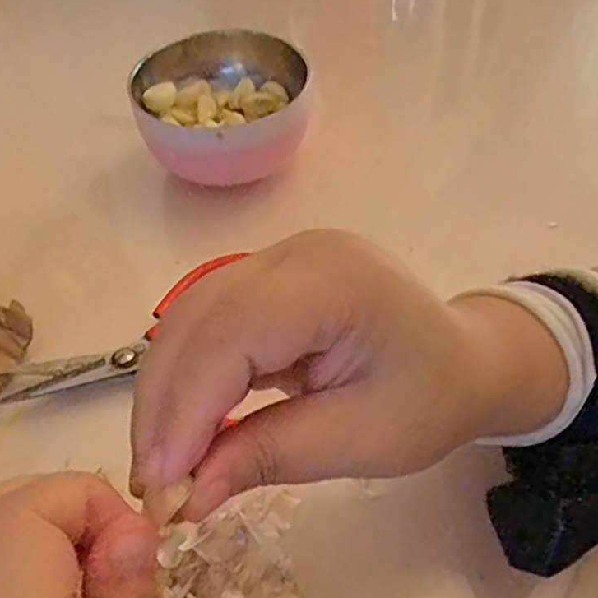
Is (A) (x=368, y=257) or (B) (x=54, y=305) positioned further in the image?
(B) (x=54, y=305)

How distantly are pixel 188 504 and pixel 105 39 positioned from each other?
3.970 ft

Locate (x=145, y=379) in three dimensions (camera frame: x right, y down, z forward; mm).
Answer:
(-44, 23, 183)

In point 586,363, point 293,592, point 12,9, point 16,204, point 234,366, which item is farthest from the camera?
point 16,204

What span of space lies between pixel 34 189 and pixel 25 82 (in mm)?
212

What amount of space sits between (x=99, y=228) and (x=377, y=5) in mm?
758

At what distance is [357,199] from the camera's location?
1638mm

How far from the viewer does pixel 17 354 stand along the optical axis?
351 millimetres

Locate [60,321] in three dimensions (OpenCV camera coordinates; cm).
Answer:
(-52.4, 4.9, 140.3)

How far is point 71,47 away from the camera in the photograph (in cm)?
120.8

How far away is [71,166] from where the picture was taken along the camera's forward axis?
1.326m

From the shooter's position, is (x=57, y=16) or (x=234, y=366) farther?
(x=57, y=16)

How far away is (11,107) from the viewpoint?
49.47 inches

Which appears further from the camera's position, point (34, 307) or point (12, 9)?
point (34, 307)

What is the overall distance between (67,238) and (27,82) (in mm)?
319

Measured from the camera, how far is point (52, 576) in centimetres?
14.8

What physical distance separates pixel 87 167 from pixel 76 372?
1.076 metres

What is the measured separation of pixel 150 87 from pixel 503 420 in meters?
0.332

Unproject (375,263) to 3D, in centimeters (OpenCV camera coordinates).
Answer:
(2.2, -1.0, 18.6)

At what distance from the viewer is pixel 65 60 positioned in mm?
1218

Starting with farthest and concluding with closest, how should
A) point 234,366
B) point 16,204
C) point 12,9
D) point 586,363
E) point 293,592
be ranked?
1. point 16,204
2. point 12,9
3. point 293,592
4. point 586,363
5. point 234,366

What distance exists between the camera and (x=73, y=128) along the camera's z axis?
50.85 inches

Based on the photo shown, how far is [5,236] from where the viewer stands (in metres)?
1.338
